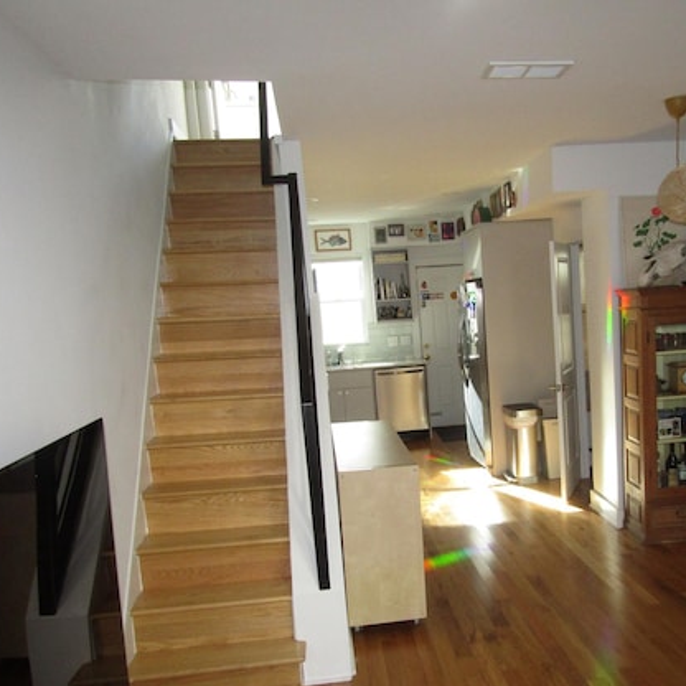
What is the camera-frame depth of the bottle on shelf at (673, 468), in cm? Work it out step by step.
Edge pixels: (671, 443), (673, 487)
Real size parallel to the image plane ≈ 27.8 cm
Size in the image = sqrt((673 - 671)^2 + (487 - 443)^2) = 44 px
Focal length ≈ 730 px
Distance from the camera = focal length * real size / size in the image = 730 * 27.8 / 44 = 461.2 cm
